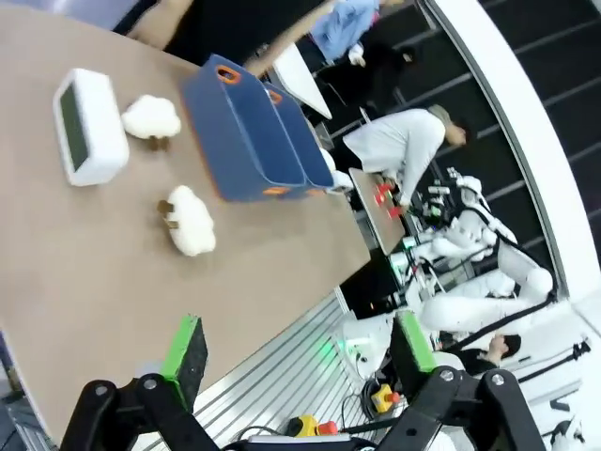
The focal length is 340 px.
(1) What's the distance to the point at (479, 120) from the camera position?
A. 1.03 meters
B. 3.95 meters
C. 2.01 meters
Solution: B
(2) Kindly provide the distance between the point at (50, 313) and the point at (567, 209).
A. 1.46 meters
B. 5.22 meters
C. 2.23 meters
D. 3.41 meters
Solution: B
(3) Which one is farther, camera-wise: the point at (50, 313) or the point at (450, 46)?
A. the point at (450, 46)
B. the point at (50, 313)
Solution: A
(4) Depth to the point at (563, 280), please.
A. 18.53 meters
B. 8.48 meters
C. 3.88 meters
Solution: C
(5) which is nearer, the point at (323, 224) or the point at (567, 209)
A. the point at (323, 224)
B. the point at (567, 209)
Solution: A
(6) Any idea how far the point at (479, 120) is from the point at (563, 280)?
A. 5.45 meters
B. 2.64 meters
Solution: B
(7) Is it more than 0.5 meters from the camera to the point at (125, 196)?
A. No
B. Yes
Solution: A
